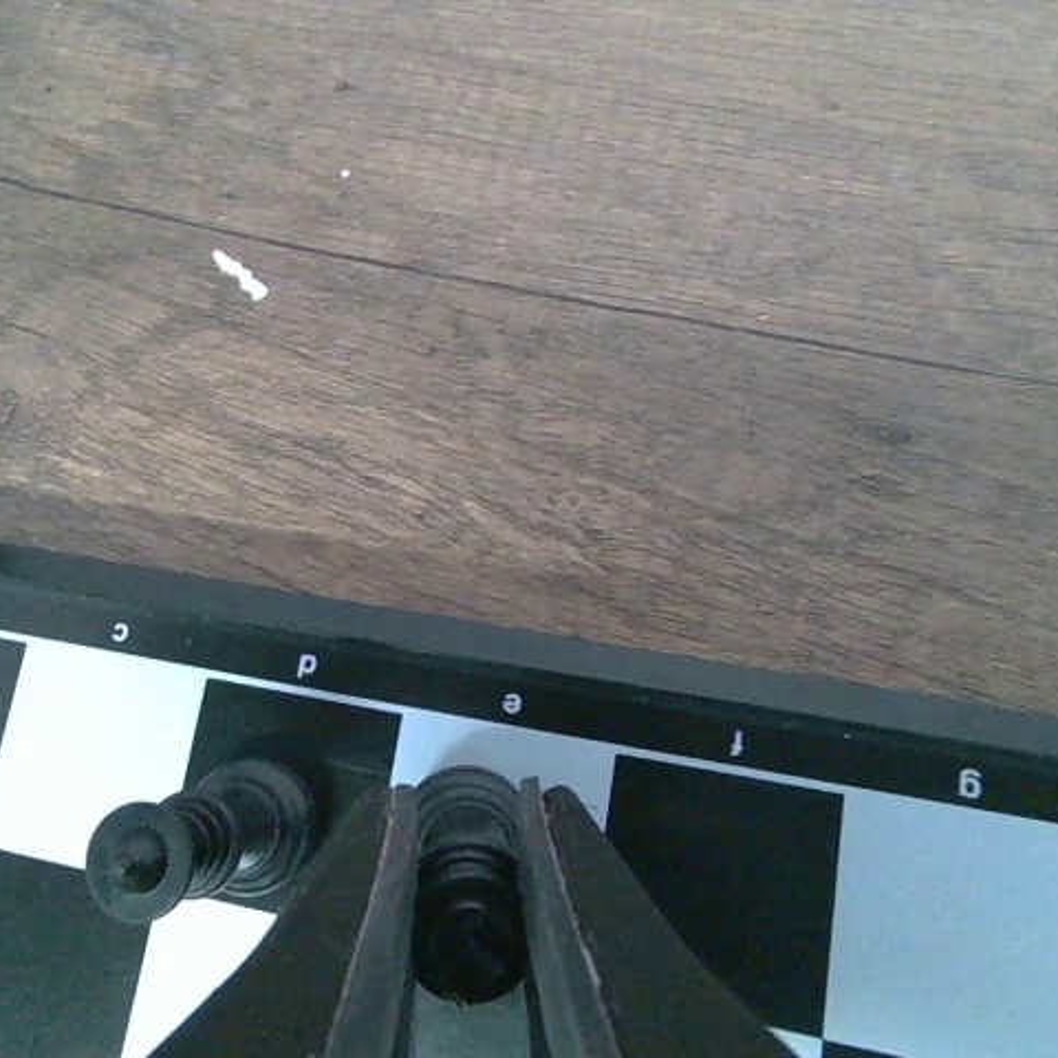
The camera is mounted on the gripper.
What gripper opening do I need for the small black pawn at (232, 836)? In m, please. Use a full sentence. To fit around the small black pawn at (232, 836), the fingers should spread 0.012 m.
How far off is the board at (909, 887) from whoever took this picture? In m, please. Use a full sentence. The board at (909, 887) has a depth from the camera of 0.115 m.
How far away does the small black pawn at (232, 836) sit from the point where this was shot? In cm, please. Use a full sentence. The z-distance from the camera to the small black pawn at (232, 836) is 10.3 cm.
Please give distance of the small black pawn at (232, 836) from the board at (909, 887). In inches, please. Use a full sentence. The real-world distance between the small black pawn at (232, 836) and the board at (909, 887) is approximately 3.5 in.
